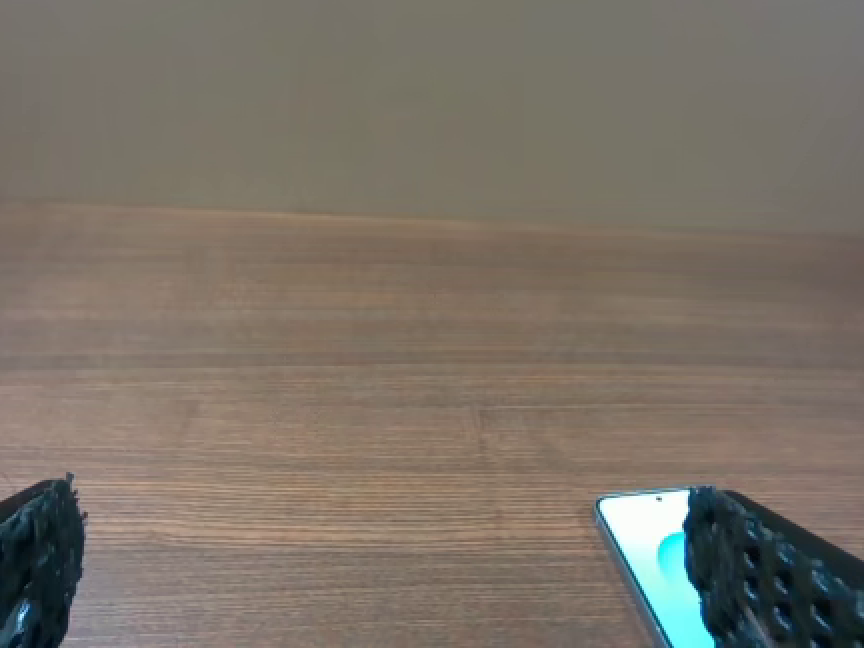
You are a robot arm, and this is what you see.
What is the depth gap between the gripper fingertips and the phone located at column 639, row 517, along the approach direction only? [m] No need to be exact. about 0.16 m
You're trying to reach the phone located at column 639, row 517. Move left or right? right
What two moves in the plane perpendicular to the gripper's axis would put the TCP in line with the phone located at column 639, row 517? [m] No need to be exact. 0.12 m right, 0.16 m down
